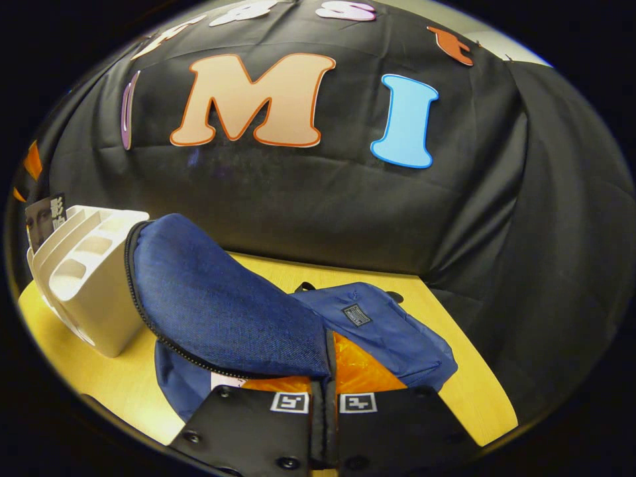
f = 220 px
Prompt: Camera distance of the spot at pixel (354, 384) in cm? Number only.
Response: 7.6

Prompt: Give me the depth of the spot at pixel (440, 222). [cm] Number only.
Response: 55.2

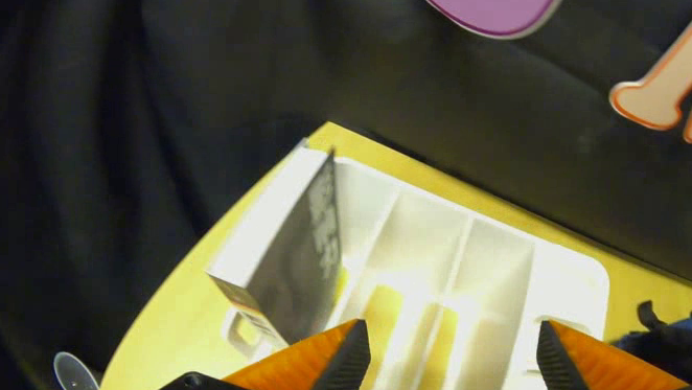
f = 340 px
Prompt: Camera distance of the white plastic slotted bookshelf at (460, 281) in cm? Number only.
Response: 38.3

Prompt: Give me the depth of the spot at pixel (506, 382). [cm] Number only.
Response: 24.4

